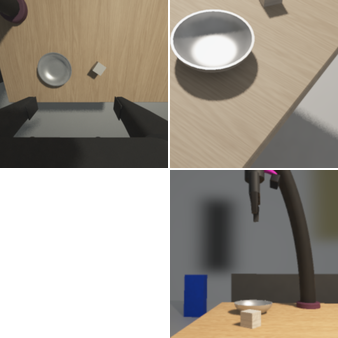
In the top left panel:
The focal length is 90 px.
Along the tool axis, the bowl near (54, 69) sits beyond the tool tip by 29 cm.
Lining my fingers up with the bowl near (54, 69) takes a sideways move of 11 cm left.
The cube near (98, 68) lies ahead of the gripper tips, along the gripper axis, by 26 cm.
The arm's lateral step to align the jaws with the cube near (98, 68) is 6 cm right.
